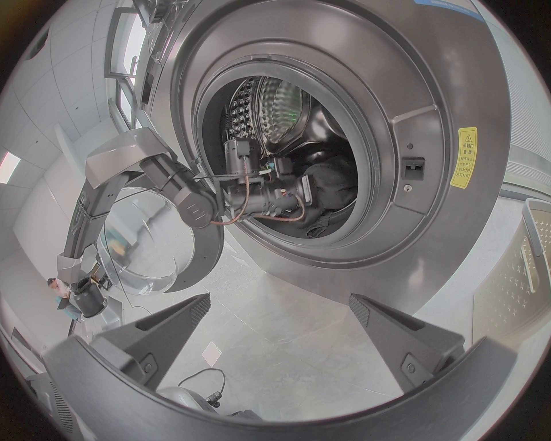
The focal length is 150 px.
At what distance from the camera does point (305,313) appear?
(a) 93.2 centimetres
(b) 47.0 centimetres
(b) 47.0 centimetres
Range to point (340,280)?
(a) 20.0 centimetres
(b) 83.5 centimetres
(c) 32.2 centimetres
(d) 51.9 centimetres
(c) 32.2 centimetres
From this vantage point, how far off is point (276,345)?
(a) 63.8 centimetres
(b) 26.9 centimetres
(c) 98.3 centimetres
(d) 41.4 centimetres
(d) 41.4 centimetres
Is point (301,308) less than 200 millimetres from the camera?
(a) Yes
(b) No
(b) No
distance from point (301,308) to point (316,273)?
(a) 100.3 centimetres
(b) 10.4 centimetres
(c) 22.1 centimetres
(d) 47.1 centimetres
(c) 22.1 centimetres
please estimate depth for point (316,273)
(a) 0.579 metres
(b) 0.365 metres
(b) 0.365 metres
